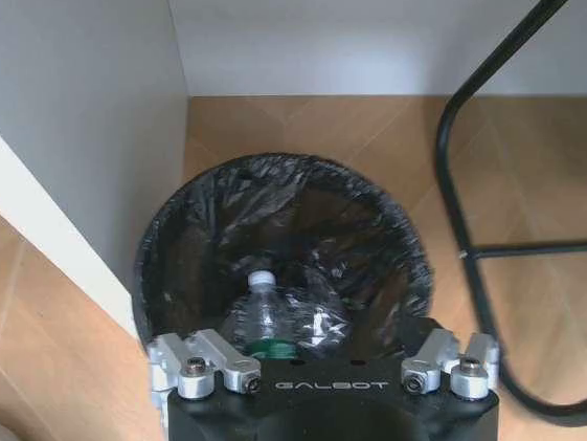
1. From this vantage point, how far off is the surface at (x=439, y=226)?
about 75.0 centimeters
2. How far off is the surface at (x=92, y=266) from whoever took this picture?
about 35.0 centimeters
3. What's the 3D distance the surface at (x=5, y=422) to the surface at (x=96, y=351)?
about 13.7 centimeters
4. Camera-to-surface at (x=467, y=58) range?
about 83.2 centimeters
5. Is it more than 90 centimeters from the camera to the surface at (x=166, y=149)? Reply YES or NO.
NO
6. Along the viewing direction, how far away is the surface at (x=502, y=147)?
about 84.5 centimeters
